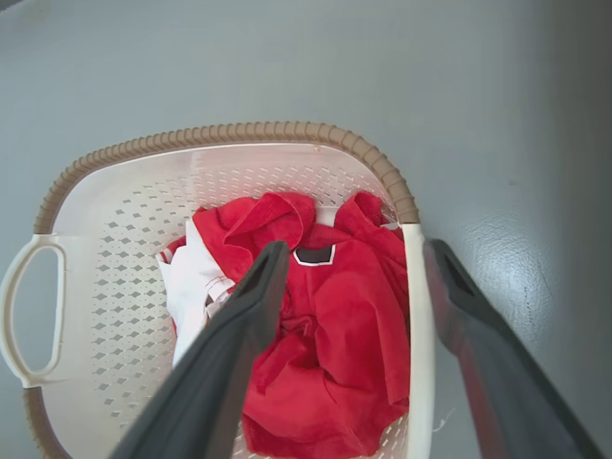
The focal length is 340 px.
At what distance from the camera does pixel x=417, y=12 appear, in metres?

About 0.286m.

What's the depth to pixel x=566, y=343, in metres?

About 0.234m.

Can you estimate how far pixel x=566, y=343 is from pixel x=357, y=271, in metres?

About 0.171m.

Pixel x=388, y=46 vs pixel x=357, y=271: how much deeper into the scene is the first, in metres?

About 0.074m.

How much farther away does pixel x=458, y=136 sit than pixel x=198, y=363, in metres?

About 0.204m.

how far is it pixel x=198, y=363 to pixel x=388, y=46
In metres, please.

About 0.311m.

